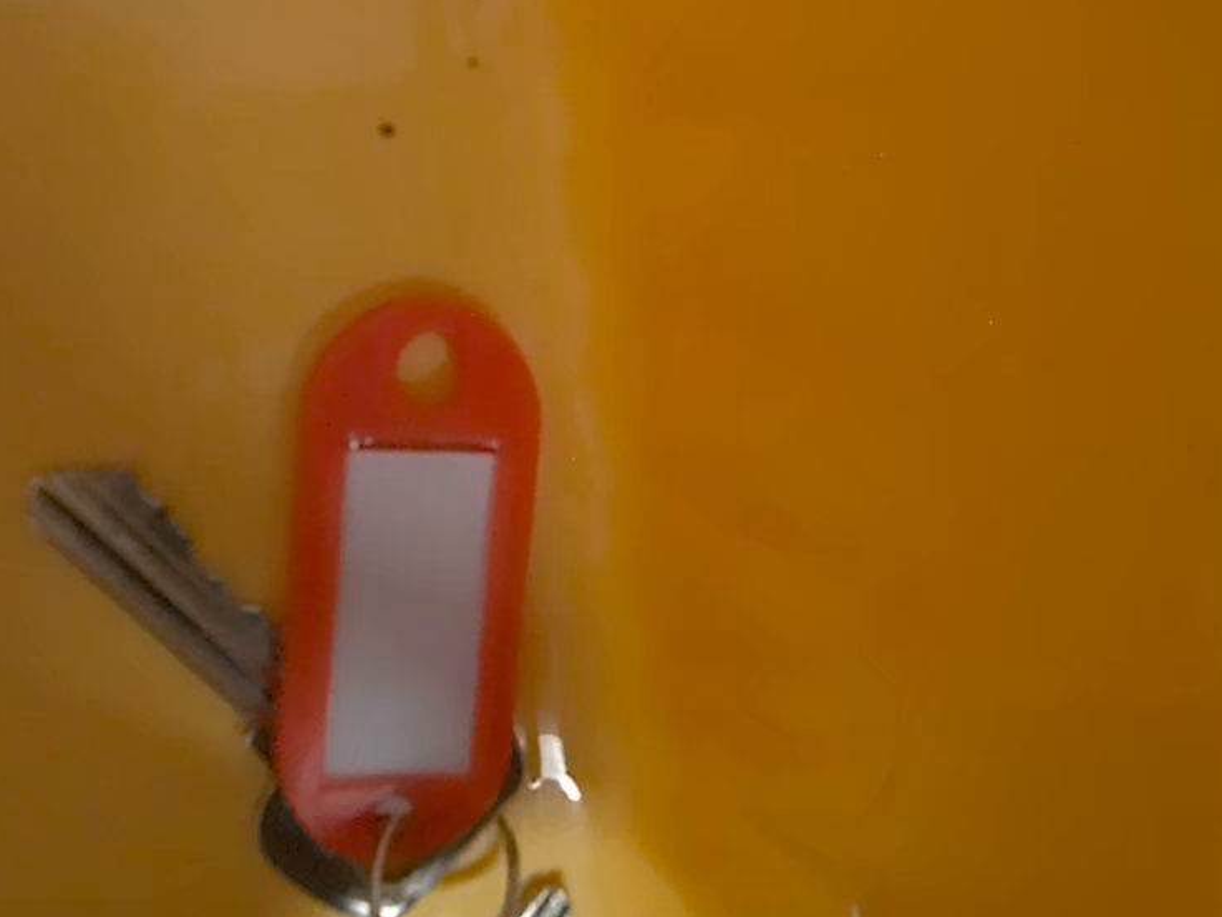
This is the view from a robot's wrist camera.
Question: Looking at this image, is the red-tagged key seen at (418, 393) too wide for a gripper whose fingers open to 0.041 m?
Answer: no

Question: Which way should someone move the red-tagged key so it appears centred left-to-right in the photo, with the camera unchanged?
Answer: right

